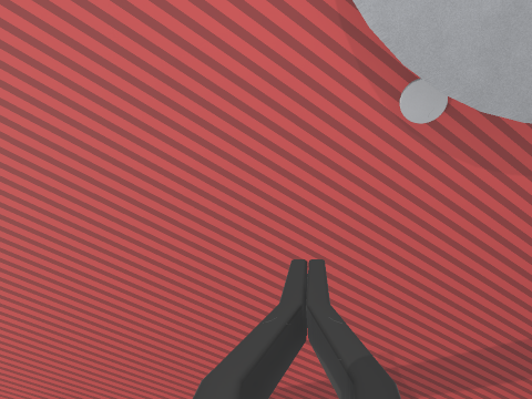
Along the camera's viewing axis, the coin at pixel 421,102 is 20.9 cm out.
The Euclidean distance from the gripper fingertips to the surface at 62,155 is 18.4 cm.
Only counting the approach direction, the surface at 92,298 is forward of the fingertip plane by 11.0 cm.
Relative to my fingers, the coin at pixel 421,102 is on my right.
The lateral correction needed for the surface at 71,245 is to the left.
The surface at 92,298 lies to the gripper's left.
